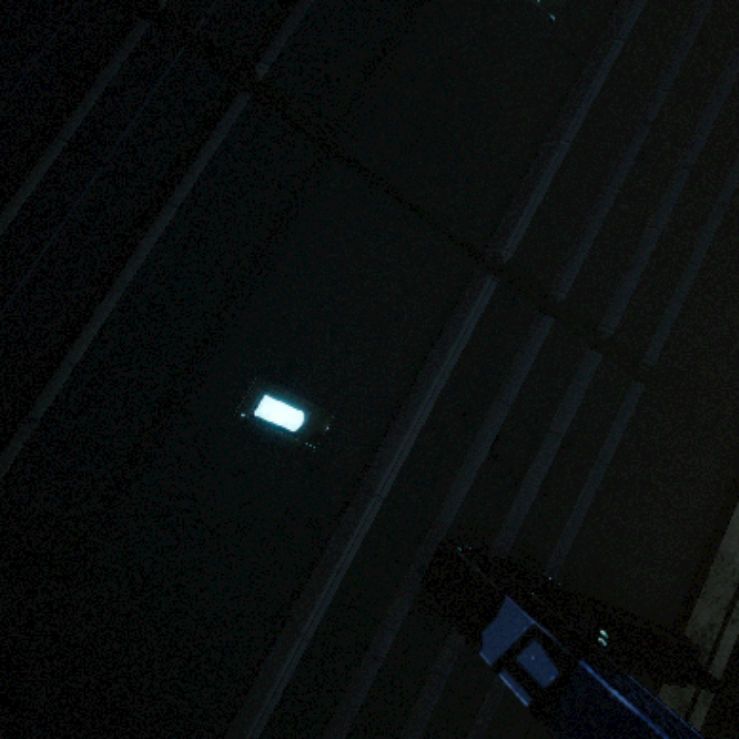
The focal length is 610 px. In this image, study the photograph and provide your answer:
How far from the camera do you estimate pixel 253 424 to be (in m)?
6.06

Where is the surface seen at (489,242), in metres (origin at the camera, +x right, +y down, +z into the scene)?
(1.41, -1.50, 6.93)

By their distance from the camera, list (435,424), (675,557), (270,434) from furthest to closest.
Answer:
1. (675,557)
2. (435,424)
3. (270,434)

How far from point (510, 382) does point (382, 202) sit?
2.59 m

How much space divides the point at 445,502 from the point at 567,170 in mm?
4072

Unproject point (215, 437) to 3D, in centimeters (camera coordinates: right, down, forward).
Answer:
(-140, 60, 596)

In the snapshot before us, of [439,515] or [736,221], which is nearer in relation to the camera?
[439,515]

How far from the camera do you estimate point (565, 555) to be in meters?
7.85

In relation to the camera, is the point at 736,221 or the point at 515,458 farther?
the point at 736,221

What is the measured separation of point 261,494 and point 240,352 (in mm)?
1429

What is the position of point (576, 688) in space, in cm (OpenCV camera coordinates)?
(163, 244, 496)

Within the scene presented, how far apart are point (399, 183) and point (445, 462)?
120 inches

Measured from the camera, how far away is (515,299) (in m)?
6.73

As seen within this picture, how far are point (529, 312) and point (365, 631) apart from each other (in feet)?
12.5

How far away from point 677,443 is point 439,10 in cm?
672

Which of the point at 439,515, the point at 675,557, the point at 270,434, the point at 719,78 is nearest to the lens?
the point at 270,434

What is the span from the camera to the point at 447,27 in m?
5.92

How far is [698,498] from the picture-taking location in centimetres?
908

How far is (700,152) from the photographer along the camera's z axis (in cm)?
745

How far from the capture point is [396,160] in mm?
6033

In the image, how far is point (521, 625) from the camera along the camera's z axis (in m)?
5.63

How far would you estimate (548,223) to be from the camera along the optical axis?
22.0 feet

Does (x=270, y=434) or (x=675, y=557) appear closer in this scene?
(x=270, y=434)
